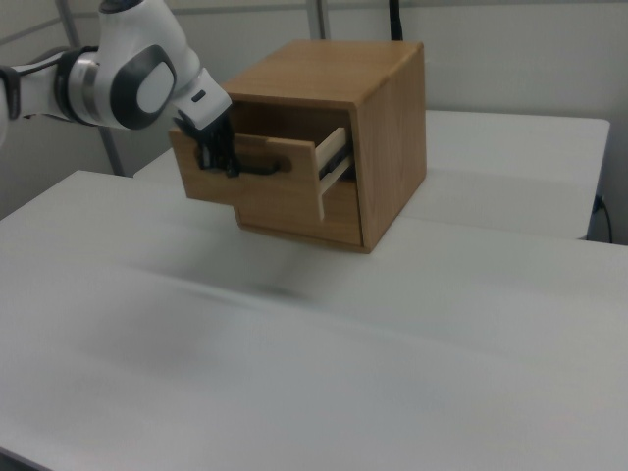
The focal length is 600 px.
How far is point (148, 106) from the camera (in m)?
0.76
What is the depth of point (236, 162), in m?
1.04
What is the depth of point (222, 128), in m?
0.96
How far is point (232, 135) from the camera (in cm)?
101.6
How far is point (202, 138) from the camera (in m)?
0.92
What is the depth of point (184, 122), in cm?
89.1
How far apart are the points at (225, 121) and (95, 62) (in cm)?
28.5
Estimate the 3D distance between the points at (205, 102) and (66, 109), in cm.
18.2
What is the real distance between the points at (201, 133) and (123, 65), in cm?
19.7
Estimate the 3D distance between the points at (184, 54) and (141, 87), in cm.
10.6
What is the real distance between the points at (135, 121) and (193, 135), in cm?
16.4
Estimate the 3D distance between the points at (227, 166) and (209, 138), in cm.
6.5
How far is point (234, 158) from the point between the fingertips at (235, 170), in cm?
2.3
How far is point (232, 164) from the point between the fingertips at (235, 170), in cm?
3.8
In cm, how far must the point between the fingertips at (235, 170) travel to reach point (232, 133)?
6.5
